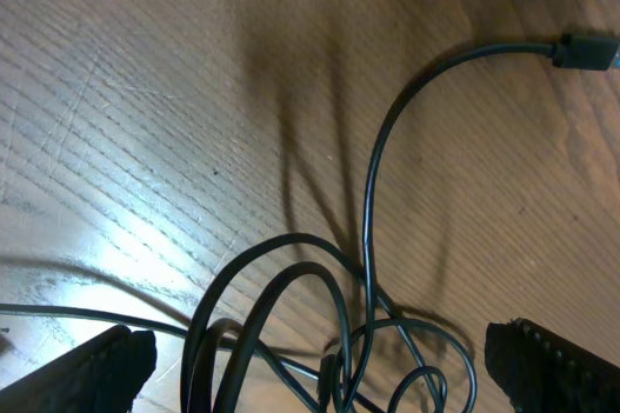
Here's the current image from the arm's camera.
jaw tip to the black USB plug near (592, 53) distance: 0.20m.
